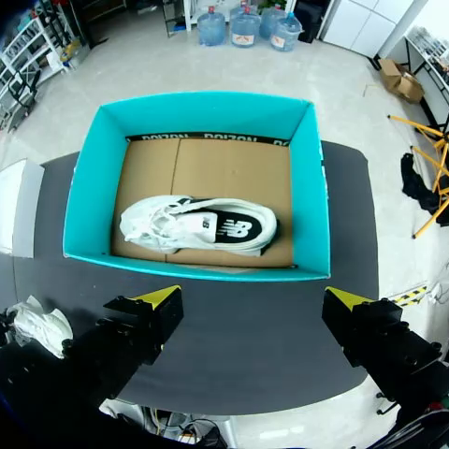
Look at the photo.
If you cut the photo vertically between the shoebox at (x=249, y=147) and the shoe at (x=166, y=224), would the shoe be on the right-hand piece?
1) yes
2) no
2)
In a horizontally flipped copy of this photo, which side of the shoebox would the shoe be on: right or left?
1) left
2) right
2)
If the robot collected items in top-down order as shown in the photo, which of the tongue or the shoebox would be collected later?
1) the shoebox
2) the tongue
2)
